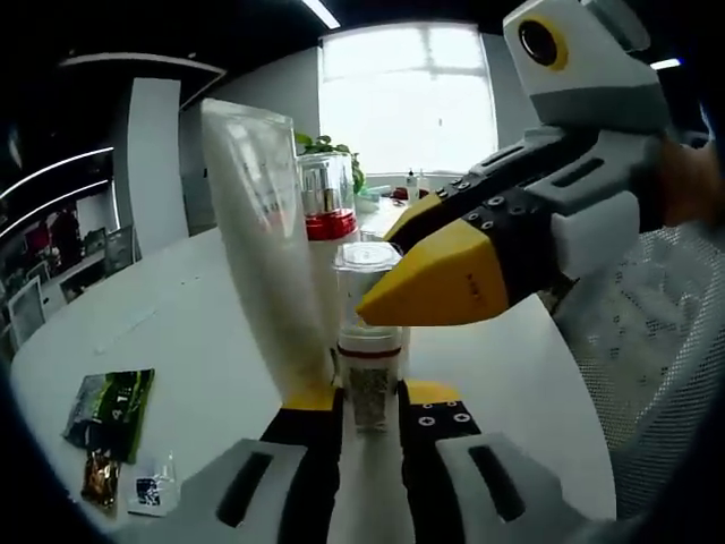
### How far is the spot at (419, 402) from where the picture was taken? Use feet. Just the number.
0.3

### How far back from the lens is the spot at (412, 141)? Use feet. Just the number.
6.8

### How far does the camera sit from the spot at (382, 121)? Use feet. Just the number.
6.7

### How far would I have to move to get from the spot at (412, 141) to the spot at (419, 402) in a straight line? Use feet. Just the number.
7.9

